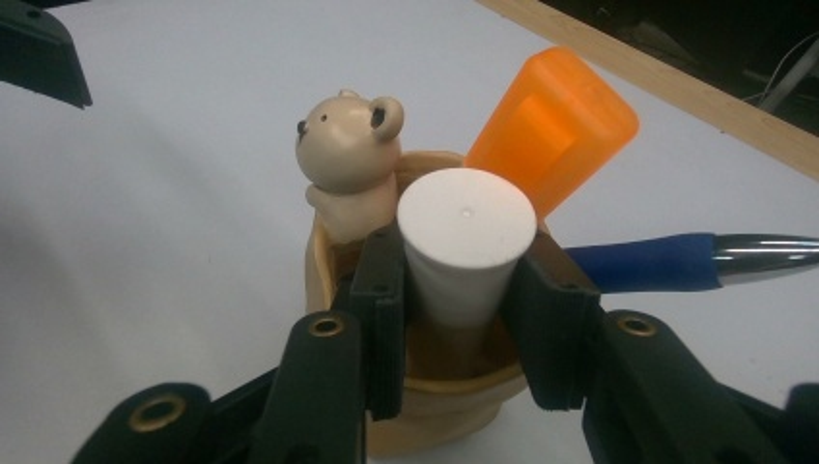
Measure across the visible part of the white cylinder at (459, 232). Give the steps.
Physical size ≈ 2.9 cm
Opposite edges: (423, 301), (490, 174)
Apparent size = √((490 − 423)² + (301 − 174)²) = 144 px
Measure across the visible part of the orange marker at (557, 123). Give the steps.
Physical size ≈ 2.4 cm
Opposite edges: (508, 180), (599, 77)
Apparent size = √((599 − 508)² + (180 − 77)²) = 137 px
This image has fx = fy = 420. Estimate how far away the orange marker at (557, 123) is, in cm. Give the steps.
Depth = focal length × physical size ÷ apparent size = 420 × 2.4 ÷ 137 = 7.4 cm
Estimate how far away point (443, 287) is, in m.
0.080
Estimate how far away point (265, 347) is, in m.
0.171
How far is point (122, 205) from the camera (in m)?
0.210
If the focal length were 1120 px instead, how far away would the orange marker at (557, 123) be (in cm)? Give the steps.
Depth = focal length × physical size ÷ apparent size = 1120 × 2.4 ÷ 137 = 19.6 cm
